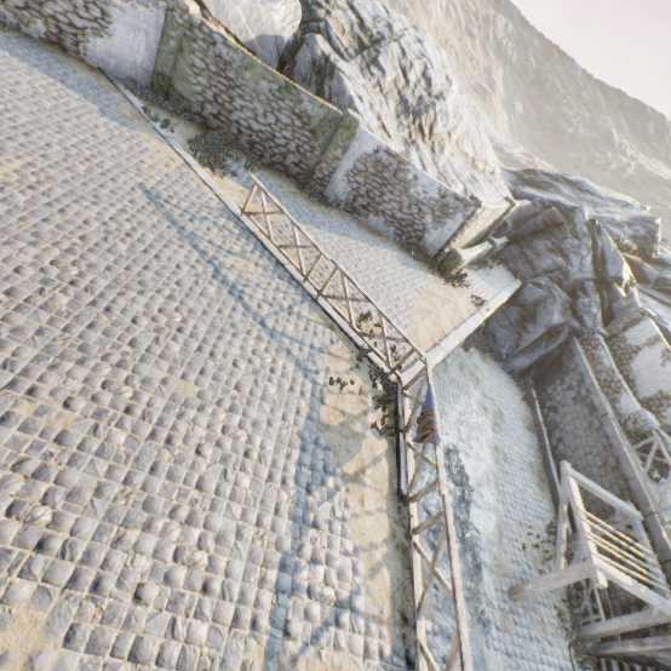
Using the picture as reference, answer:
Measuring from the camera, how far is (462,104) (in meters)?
25.7

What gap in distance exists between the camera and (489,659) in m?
10.0

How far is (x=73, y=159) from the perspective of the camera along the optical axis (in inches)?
376

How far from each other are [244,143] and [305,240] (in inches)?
206

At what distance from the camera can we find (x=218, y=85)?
13.5 m

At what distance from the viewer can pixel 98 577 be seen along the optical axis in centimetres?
479

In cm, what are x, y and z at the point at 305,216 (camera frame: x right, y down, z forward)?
(-104, -430, 1385)

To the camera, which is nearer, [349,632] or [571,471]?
[349,632]

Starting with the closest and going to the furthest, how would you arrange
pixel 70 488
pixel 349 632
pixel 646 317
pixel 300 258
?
pixel 70 488, pixel 349 632, pixel 300 258, pixel 646 317

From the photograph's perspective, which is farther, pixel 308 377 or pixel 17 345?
pixel 308 377

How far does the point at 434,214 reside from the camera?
1571 cm

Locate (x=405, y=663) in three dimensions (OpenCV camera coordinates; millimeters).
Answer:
(1046, 4844, 5823)

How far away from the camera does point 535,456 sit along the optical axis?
1723cm

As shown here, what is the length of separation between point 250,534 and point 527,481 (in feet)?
45.0

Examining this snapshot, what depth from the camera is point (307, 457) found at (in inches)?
288

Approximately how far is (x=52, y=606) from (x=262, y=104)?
14595 millimetres

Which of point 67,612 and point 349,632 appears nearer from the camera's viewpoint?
point 67,612

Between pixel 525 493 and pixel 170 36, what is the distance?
2070 centimetres

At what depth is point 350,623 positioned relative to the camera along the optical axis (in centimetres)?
581

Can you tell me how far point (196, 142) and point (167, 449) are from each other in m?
11.0

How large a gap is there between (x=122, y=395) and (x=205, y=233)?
17.5ft

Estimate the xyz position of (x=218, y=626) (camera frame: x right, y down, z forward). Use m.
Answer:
(-1.46, 3.67, 5.03)

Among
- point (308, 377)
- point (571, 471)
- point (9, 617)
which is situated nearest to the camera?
point (9, 617)
